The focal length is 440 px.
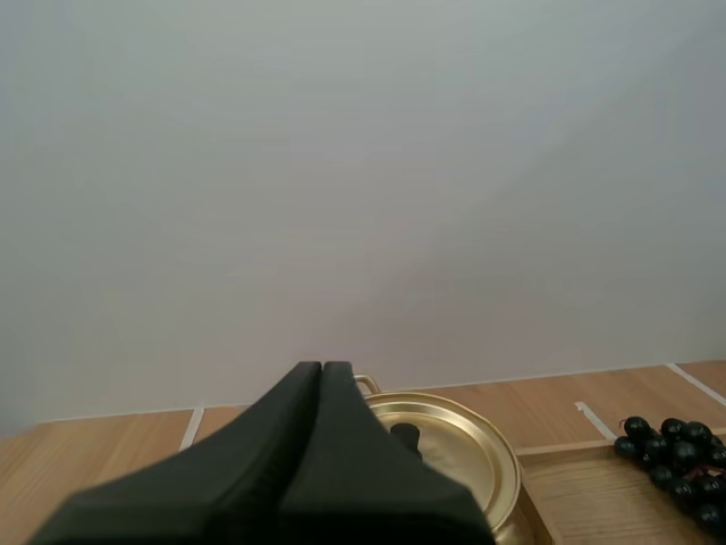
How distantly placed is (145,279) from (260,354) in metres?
0.150

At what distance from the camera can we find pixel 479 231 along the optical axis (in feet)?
1.649

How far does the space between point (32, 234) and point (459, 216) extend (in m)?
0.452

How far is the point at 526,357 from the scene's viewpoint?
55.1 centimetres

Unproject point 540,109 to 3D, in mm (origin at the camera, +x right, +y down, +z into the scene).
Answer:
(183, -175, 475)

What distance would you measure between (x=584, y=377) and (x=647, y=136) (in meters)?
0.308

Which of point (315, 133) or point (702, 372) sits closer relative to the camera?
point (315, 133)

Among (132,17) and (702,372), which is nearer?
(132,17)

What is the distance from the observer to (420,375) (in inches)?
21.32

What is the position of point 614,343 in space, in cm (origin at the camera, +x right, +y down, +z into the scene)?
(31.1, 9.2, 56.0)

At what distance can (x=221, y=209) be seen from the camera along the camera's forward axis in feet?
1.526

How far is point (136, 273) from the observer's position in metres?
0.473

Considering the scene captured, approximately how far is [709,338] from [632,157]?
0.900ft

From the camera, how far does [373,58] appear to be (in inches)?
17.41

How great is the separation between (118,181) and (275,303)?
0.204 meters

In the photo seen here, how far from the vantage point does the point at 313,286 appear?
49.8 centimetres

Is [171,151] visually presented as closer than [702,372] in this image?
Yes

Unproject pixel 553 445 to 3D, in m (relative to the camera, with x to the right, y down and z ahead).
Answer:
(0.192, 0.184, 0.464)

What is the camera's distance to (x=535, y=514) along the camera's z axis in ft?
1.267

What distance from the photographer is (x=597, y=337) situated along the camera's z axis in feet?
1.820

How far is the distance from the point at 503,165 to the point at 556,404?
0.295m
